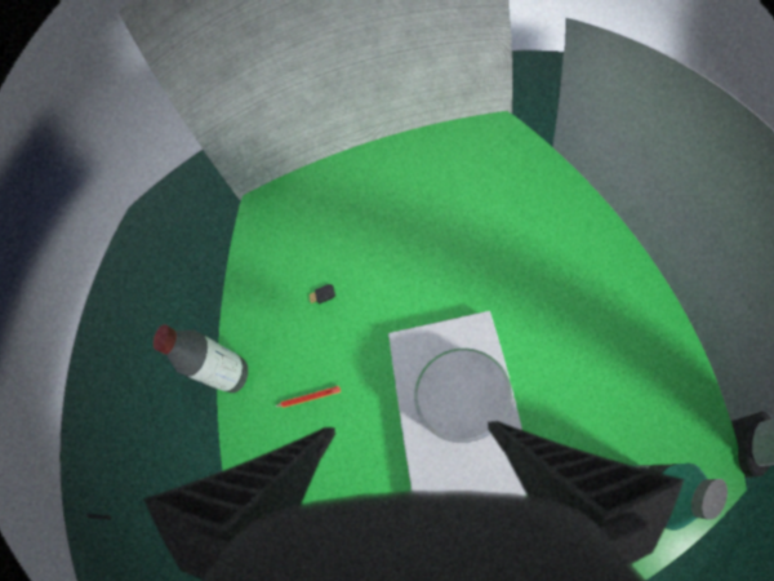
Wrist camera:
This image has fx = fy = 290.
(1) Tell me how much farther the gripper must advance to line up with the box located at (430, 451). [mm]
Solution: 112 millimeters.
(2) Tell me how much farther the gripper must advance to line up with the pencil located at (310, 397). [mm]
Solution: 172 millimeters.
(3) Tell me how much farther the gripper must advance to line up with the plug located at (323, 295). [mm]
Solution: 231 millimeters.
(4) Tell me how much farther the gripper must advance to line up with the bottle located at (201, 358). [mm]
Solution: 131 millimeters.
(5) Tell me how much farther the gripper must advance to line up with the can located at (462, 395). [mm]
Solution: 97 millimeters.
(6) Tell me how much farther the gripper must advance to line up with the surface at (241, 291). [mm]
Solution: 281 millimeters.
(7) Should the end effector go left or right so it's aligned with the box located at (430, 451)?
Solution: Right.
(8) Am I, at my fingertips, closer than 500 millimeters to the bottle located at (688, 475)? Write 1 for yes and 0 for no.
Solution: 1
